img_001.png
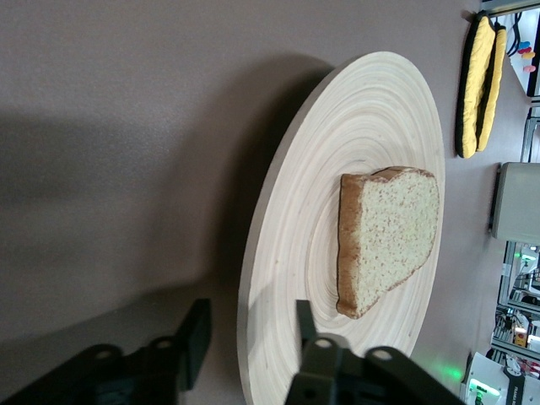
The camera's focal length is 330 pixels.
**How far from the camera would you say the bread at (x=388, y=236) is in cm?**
28.3 cm

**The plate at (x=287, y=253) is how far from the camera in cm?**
19.8 cm

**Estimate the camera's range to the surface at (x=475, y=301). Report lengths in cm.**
102.1 cm

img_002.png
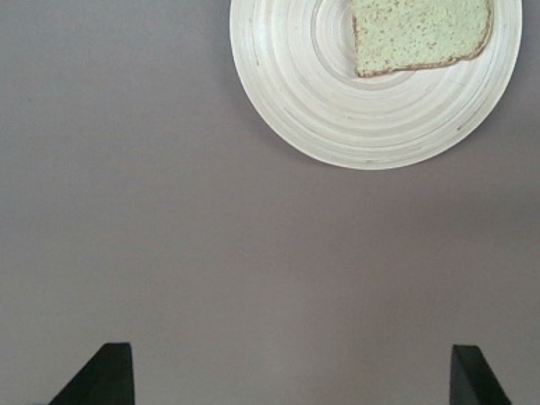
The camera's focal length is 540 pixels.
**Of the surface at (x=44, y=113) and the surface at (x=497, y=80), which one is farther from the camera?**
the surface at (x=44, y=113)

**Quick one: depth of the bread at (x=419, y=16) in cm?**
53.5 cm

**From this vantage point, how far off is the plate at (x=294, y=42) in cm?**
58.1 cm

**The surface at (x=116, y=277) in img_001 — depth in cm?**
14.4 cm

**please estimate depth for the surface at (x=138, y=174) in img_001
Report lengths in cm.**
14.6 cm

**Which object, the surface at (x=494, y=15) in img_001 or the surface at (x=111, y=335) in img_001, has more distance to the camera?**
the surface at (x=494, y=15) in img_001

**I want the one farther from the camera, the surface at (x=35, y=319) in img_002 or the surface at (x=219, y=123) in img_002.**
the surface at (x=35, y=319) in img_002

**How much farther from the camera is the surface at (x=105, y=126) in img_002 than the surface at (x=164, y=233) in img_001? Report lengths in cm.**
49.5 cm

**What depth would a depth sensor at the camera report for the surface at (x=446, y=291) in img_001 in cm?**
66.9 cm

